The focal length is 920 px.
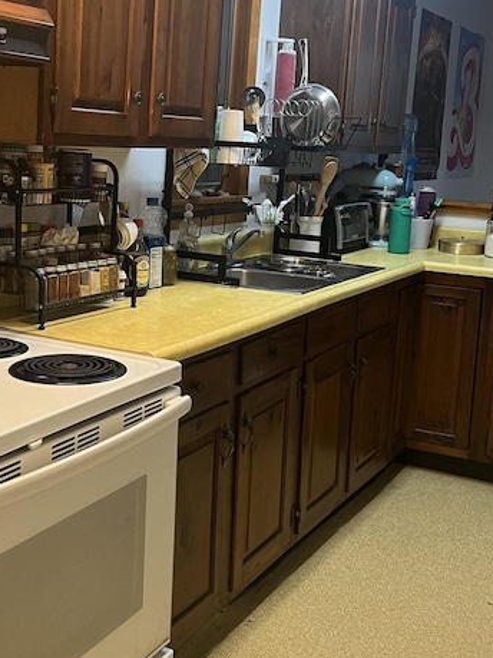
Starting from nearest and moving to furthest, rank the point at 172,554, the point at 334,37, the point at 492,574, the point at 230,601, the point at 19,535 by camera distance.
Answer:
1. the point at 19,535
2. the point at 172,554
3. the point at 230,601
4. the point at 492,574
5. the point at 334,37

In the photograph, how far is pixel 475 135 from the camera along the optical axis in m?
6.98

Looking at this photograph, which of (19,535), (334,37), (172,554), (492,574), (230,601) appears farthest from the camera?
(334,37)

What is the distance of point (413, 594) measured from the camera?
297 centimetres

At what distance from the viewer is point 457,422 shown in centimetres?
395

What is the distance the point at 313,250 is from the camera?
385cm

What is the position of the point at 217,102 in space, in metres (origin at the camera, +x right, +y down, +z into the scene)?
(-0.10, -0.77, 3.10)

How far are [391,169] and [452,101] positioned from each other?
1703 millimetres

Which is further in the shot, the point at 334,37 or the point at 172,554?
the point at 334,37

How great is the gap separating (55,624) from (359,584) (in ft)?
5.01

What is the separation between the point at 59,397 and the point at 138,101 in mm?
985

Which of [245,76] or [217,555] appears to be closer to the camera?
[217,555]

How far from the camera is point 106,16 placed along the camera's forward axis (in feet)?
7.24

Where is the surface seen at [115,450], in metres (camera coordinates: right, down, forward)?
(-0.25, 0.23, 1.76)

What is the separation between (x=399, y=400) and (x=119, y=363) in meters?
2.14

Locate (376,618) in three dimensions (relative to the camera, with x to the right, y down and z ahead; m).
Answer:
(0.38, 0.86, 2.80)

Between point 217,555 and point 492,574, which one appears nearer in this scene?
point 217,555

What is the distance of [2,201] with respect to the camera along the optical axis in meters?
2.18

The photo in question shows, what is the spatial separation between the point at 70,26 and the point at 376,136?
2384mm

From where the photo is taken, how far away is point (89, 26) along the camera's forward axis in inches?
84.5

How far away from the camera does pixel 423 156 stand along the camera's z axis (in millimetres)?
5803

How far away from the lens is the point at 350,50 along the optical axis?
3819 millimetres

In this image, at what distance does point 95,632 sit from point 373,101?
2.99 metres
